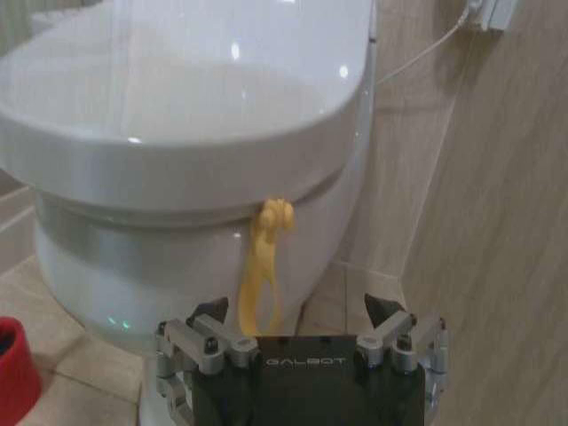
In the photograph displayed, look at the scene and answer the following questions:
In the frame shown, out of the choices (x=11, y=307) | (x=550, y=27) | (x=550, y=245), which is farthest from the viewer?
(x=11, y=307)

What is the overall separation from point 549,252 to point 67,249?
0.504m

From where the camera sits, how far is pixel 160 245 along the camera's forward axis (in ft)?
0.641

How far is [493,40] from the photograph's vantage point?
0.589m

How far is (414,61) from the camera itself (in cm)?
68.8

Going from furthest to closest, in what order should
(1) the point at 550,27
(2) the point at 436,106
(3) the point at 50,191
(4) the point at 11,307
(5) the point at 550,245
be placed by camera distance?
(2) the point at 436,106 > (4) the point at 11,307 > (1) the point at 550,27 > (5) the point at 550,245 > (3) the point at 50,191

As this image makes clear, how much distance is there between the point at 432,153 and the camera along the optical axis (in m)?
0.722

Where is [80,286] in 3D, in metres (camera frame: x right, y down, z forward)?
(-0.154, 0.041, 0.210)

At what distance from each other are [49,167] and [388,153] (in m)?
0.707

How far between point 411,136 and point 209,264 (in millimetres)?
658

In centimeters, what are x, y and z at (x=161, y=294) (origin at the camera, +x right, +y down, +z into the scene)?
(-9.0, 4.4, 20.4)

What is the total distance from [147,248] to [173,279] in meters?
0.023

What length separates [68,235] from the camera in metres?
0.205

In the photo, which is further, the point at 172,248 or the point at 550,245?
the point at 550,245

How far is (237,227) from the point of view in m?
0.208

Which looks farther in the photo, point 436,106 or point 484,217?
point 436,106

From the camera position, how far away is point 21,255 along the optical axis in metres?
0.625

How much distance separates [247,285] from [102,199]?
104mm

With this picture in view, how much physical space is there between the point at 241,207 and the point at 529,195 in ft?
1.397

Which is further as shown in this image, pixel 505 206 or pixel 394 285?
pixel 394 285

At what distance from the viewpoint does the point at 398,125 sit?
2.377 ft

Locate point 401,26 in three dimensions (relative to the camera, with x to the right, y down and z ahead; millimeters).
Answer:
(273, -335, 687)

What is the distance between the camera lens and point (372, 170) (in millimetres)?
762
